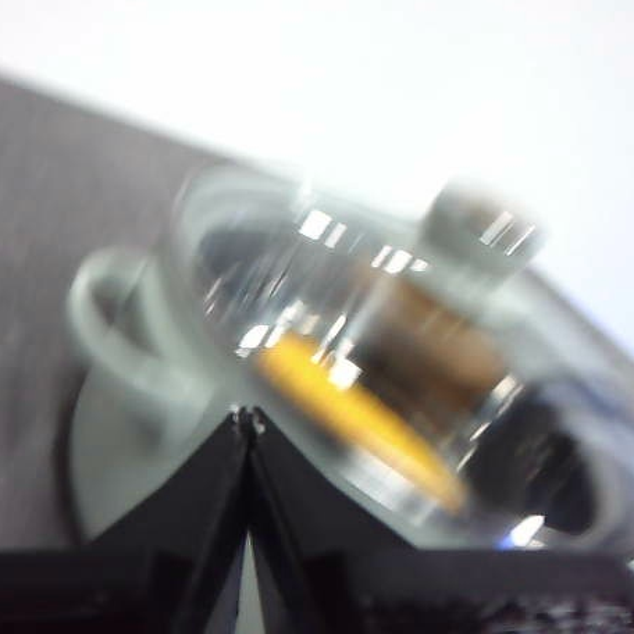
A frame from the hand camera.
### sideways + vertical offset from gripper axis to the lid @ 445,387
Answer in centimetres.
10.8 cm to the right, 9.2 cm down

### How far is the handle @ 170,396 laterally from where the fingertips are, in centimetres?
2.6 cm to the left

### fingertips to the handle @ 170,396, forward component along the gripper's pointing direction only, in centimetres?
about 7.8 cm

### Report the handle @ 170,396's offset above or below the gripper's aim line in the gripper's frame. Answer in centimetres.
3.6 cm down

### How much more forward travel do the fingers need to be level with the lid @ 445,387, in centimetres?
about 19.0 cm

